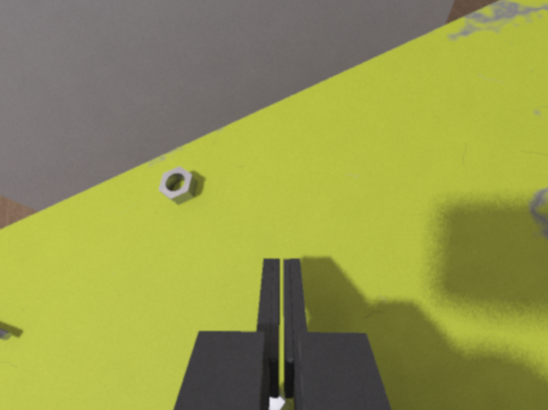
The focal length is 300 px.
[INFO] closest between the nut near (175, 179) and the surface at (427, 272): the surface at (427, 272)
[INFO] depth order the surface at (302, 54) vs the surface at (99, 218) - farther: the surface at (302, 54)
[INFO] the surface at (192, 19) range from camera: 0.41 m
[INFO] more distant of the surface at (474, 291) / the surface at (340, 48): the surface at (340, 48)
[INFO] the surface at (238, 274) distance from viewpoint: 0.11 m
